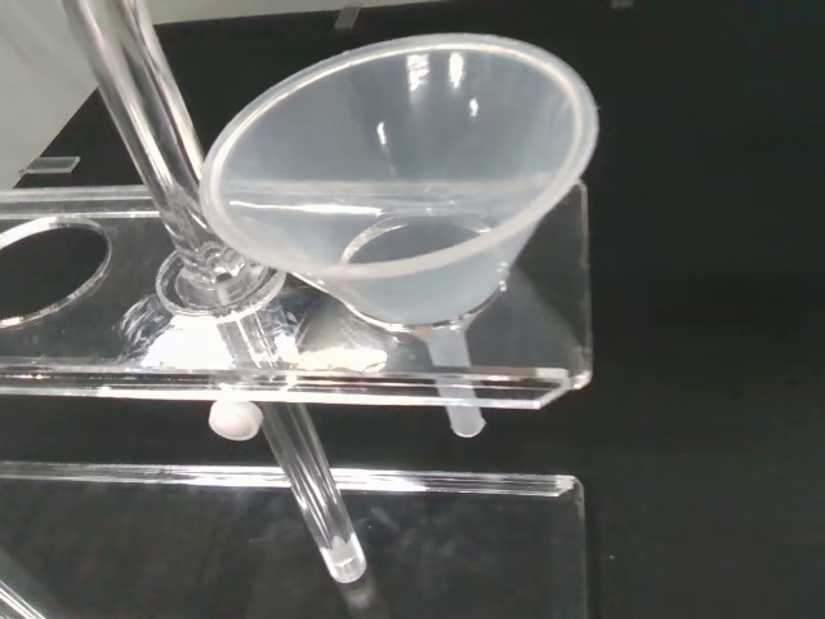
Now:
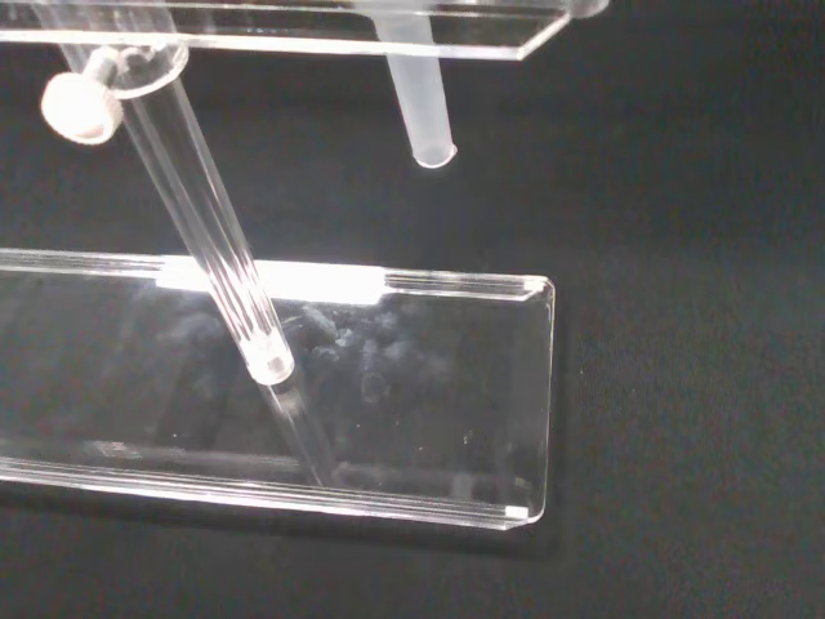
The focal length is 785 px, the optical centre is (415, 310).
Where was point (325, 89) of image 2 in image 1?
hidden
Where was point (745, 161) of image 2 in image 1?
[737, 360]
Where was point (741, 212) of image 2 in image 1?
[738, 407]
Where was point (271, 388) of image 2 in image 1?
[348, 585]
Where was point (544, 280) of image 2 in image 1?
[573, 479]
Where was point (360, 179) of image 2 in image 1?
hidden
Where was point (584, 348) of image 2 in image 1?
[612, 538]
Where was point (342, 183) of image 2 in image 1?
hidden
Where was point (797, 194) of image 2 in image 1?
[784, 389]
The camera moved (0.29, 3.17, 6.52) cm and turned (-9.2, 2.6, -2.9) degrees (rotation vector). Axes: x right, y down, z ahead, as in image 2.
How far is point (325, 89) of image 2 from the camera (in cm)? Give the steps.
Match in image 1: hidden, so can't triangulate
Depth by eye ≈ 38.3 cm
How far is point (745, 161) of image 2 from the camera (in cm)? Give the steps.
Match in image 1: (737, 360)
Lens distortion: small
With the camera's turn undone = (737, 360) rotated by (9.2, -2.6, 2.9) degrees = (697, 249)
Disparity in y = 249 − 161 = 88 px
Pixels from centre = 249 − 310 = -61 px
Depth = (focal length × move down − pixels from centre × move ahead) / disparity = (785 × 3.17 − (-61) × 6.52) / 88 = (2488.45 − (-397.72)) / 88 = 2886.17 / 88 = 32.8 cm
